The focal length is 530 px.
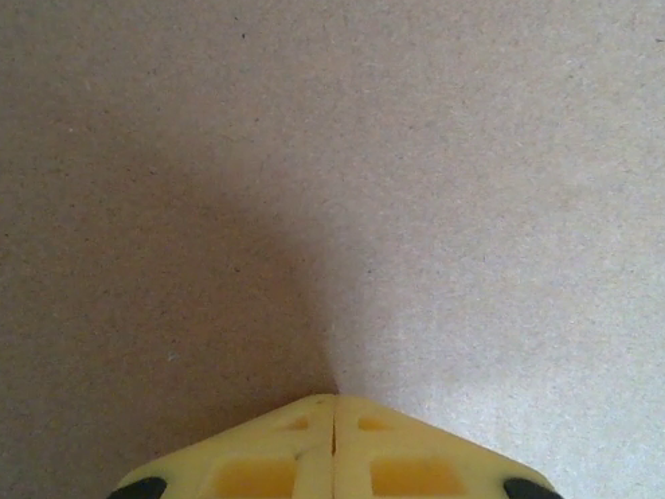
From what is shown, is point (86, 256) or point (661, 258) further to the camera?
point (661, 258)

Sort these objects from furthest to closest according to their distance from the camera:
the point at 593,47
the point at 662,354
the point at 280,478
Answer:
the point at 662,354 > the point at 593,47 > the point at 280,478

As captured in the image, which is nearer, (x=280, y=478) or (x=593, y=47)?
(x=280, y=478)

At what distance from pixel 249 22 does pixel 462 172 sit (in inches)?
1.70

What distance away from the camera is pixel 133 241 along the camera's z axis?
8.0cm

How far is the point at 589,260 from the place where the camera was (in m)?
0.104

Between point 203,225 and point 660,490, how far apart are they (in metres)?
0.120

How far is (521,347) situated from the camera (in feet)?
0.343

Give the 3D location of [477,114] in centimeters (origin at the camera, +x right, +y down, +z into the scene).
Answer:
(2.5, -2.3, 9.1)

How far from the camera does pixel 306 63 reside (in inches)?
3.18

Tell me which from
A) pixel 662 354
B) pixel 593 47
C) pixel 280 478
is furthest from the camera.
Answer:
pixel 662 354

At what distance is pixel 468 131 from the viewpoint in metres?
0.091

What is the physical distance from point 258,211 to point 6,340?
0.042 metres

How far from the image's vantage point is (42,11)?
6.9cm

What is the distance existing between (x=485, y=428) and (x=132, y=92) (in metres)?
0.088

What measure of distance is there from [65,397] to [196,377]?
20mm

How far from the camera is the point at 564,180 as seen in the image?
0.099 metres

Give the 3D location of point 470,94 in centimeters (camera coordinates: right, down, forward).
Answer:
(2.4, -2.6, 8.9)

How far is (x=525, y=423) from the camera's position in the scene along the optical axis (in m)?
0.109

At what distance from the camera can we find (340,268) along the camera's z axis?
90mm

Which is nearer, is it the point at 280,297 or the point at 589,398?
the point at 280,297

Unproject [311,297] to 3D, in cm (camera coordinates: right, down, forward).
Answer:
(-0.4, 0.8, 9.0)

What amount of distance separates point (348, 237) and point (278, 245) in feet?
0.039
